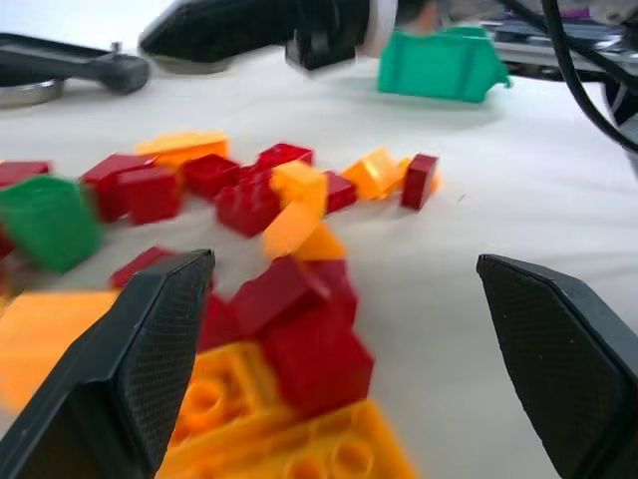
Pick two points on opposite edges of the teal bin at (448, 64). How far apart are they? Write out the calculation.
Actual size ≈ 15.5 cm
Opposite edges: (380, 64), (503, 64)
Apparent size = 503 - 380 = 123 px
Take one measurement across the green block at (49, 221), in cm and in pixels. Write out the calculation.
Actual size ≈ 5.2 cm
Opposite edges: (31, 178), (70, 268)
Apparent size = sqrt((70 - 31)^2 + (268 - 178)^2) = 98 px
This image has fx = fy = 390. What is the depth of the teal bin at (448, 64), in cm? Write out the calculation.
Depth = focal length * actual size / apparent size = 390 * 15.5 / 123 = 49.1 cm
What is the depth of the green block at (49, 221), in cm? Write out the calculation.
Depth = focal length * actual size / apparent size = 390 * 5.2 / 98 = 20.7 cm
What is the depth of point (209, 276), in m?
0.102
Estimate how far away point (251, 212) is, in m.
0.237
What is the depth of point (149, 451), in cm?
6.4
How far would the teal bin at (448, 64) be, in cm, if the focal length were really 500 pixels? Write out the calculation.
Depth = focal length * actual size / apparent size = 500 * 15.5 / 123 = 63.0 cm
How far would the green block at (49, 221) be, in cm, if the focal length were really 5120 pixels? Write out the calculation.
Depth = focal length * actual size / apparent size = 5120 * 5.2 / 98 = 271.7 cm
